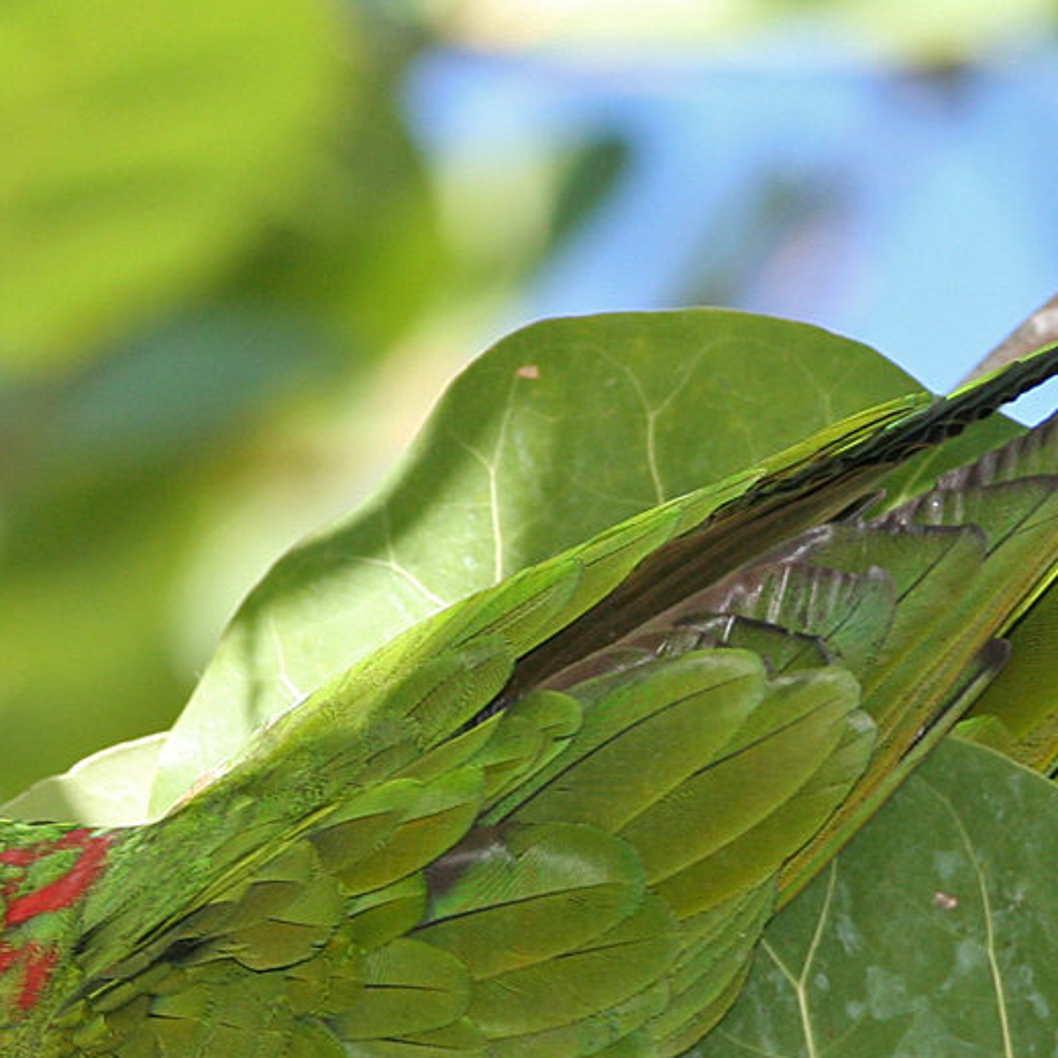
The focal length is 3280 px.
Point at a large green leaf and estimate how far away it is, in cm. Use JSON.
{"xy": [524, 490], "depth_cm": 50.1}
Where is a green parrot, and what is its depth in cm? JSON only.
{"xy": [355, 889], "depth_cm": 45.9}
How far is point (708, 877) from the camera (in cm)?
44.1
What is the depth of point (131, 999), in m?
0.473
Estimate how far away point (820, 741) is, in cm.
43.9
